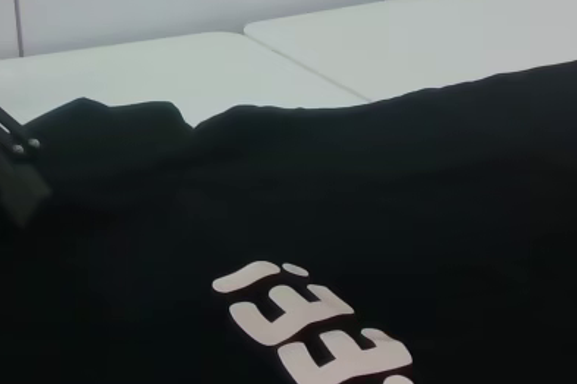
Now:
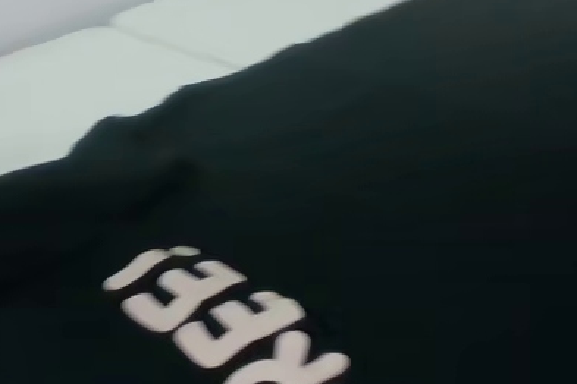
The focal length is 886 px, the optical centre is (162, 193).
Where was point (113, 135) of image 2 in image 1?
[235, 140]
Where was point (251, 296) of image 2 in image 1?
[360, 331]
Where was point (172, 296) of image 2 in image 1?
[278, 312]
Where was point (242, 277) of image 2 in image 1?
[350, 309]
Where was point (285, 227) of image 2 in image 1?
[401, 270]
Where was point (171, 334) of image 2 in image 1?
[272, 350]
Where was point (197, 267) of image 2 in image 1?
[307, 289]
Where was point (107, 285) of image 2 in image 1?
[216, 286]
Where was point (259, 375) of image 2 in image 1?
out of view
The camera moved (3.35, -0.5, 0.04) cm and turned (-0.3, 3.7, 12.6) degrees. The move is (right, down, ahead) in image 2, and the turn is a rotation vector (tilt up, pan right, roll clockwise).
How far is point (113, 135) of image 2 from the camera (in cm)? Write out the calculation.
In image 1: (235, 140)
Lens distortion: small
Without the rotation = (235, 140) rotated by (0.3, -3.7, -12.6) degrees = (164, 127)
Parallax in x = 164 - 113 = 51 px
Pixels from centre = 164 - 162 = 2 px
Depth = (focal length * move right - pixels from centre * move ahead) / parallax = (886 * 3.35 - 2 * 0.04) / 51 = (2968.1 - 0.08) / 51 = 2968.02 / 51 = 58.2 cm
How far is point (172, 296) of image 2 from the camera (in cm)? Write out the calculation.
In image 1: (278, 312)
Lens distortion: small
Without the rotation = (278, 312) rotated by (0.3, -3.7, -12.6) degrees = (243, 285)
Parallax in x = 243 - 172 = 71 px
Pixels from centre = 243 - 162 = 81 px
Depth = (focal length * move right - pixels from centre * move ahead) / parallax = (886 * 3.35 - 81 * 0.04) / 71 = (2968.1 - 3.24) / 71 = 2964.86 / 71 = 41.8 cm
